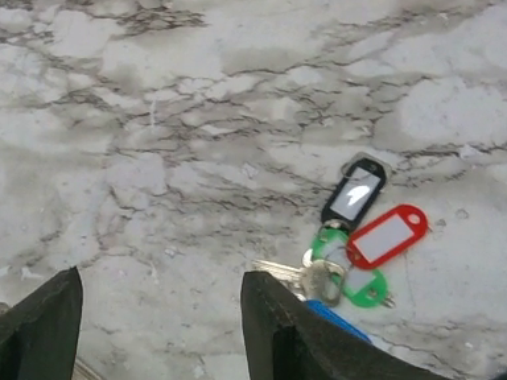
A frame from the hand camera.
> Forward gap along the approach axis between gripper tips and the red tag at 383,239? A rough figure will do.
9 centimeters.
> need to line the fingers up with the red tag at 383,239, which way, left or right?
Right.
